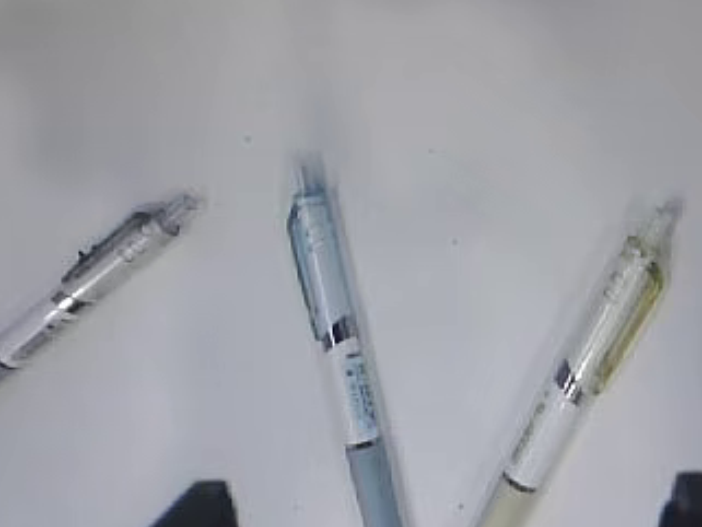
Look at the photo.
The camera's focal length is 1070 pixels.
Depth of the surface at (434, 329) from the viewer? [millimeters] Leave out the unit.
343

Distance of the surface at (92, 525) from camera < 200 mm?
nope

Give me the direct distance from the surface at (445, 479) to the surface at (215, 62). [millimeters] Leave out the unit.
158

